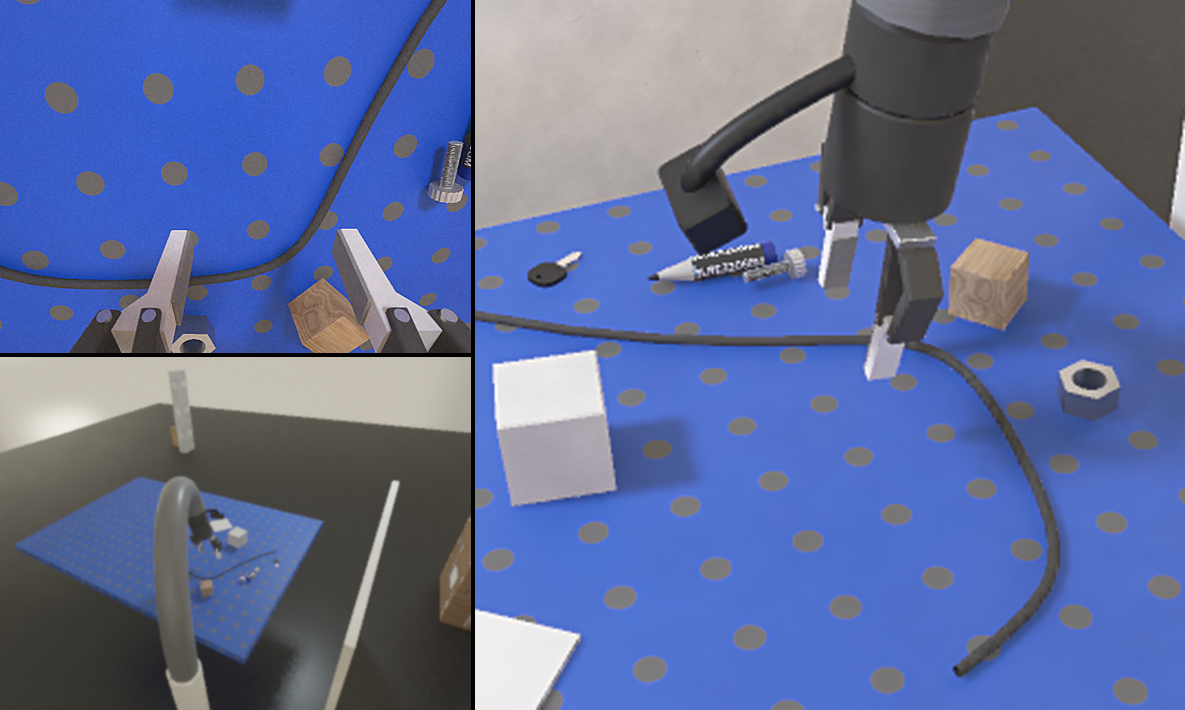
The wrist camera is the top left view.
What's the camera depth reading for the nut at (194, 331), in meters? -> Approximately 0.212 m.
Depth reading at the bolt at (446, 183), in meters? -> Close to 0.186 m.
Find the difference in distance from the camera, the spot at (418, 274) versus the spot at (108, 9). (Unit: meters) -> 0.104 m more distance.
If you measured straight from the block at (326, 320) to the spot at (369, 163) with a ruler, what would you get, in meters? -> Around 0.117 m, point to point.
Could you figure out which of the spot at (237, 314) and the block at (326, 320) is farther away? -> That's the spot at (237, 314).
